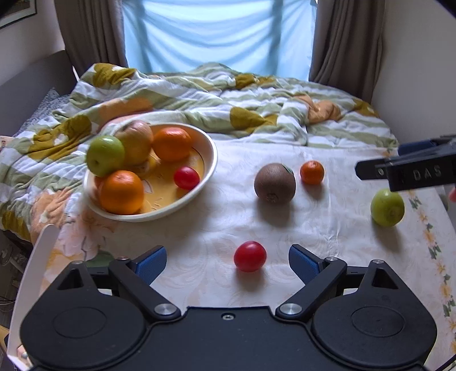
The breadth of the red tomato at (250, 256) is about 0.03 m.
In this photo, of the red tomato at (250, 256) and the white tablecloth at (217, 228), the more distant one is the white tablecloth.
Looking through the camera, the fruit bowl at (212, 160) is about 0.27 m away.
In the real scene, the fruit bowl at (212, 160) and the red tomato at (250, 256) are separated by 0.13 m, point to point.
